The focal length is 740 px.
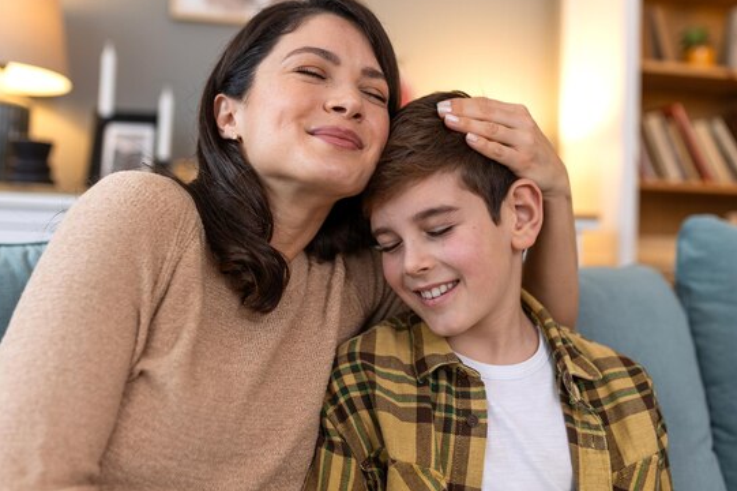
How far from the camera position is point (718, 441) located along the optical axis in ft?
4.39

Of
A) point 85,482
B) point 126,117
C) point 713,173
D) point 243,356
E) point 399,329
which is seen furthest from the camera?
point 713,173

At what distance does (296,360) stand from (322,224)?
0.26 metres

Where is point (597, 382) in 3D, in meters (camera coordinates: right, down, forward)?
(0.35, 0.21, 1.13)

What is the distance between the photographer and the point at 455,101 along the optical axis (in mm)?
1128

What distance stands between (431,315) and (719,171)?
2.34 metres

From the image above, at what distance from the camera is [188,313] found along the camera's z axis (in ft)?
3.00

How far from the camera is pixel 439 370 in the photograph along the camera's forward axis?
1.09 m

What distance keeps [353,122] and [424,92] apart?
2.01 meters

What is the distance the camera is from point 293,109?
40.5 inches

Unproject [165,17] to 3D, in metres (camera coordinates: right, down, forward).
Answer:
(-0.76, -0.85, 2.74)

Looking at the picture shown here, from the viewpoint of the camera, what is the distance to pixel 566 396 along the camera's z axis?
1.10m

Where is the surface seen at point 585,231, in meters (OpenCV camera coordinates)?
(0.79, -0.05, 2.71)

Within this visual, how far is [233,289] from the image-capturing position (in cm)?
99

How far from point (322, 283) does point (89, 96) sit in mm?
1909

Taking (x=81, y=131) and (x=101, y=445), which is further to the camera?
(x=81, y=131)

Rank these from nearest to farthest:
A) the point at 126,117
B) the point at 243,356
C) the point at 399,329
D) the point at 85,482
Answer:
1. the point at 85,482
2. the point at 243,356
3. the point at 399,329
4. the point at 126,117

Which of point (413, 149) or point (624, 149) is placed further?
point (624, 149)

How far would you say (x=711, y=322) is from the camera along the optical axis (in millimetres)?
1390

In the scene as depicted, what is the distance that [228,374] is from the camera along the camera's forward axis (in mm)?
940

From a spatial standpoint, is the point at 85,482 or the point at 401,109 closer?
the point at 85,482

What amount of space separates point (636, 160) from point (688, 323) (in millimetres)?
1429

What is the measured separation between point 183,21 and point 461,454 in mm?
2223
